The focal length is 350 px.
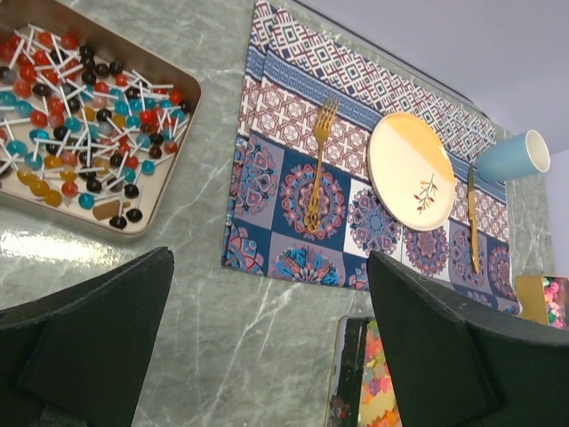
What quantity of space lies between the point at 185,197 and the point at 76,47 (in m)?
0.192

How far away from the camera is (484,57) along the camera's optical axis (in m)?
0.633

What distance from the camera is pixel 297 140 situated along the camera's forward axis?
490 millimetres

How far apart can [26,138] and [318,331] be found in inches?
15.18

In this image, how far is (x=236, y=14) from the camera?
18.89 inches

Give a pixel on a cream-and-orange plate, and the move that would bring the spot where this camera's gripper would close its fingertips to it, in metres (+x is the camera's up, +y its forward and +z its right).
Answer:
(411, 171), offset (0.093, 0.442, 0.224)

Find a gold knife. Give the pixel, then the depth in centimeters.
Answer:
(472,222), 65.9 centimeters

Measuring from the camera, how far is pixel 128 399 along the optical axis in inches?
4.32

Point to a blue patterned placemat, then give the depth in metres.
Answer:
(284, 116), 0.487 metres

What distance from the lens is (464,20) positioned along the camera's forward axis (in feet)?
1.838

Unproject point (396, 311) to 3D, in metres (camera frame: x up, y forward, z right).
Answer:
(-0.031, 0.111, 0.036)

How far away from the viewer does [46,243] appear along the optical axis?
322 millimetres

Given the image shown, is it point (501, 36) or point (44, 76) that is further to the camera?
point (501, 36)

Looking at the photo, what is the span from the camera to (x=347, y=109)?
1.808ft

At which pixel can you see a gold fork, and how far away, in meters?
[318,160], 0.498 meters

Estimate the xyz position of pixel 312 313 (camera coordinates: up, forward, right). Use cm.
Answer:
(-12.7, 45.1, 3.8)

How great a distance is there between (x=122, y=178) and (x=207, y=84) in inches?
6.57

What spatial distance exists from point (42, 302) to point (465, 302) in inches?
4.29

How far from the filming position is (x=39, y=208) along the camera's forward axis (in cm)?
30.0

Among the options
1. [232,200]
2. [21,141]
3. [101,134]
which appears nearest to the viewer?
[21,141]

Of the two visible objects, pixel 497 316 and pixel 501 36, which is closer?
pixel 497 316
